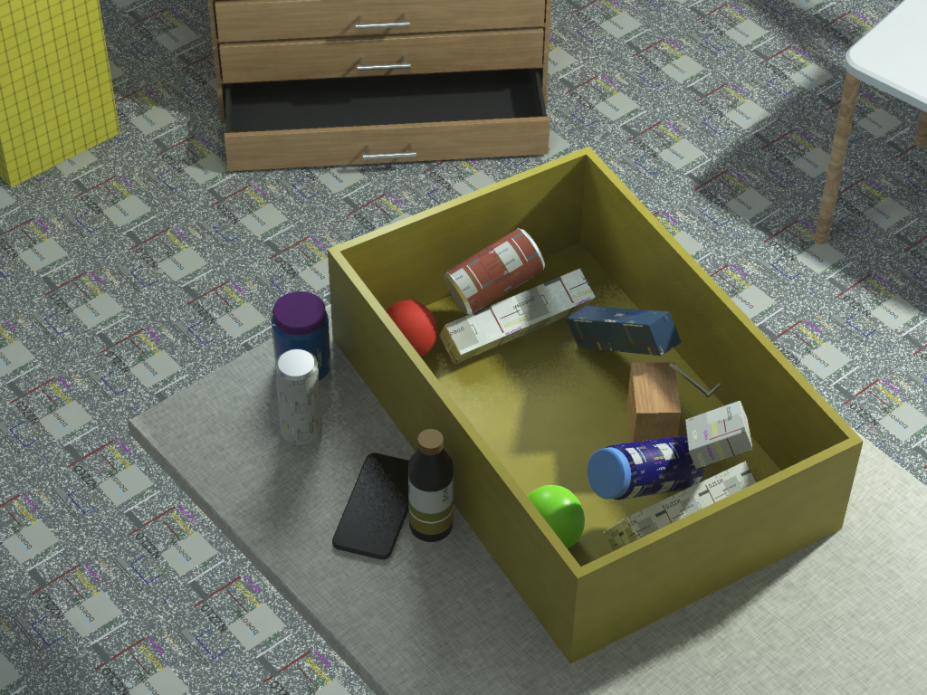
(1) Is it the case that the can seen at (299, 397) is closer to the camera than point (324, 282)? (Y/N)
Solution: Y
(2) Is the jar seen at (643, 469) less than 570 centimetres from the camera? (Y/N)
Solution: Y
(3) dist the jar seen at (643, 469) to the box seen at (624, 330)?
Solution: 28 centimetres
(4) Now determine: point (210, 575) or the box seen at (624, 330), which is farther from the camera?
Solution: point (210, 575)
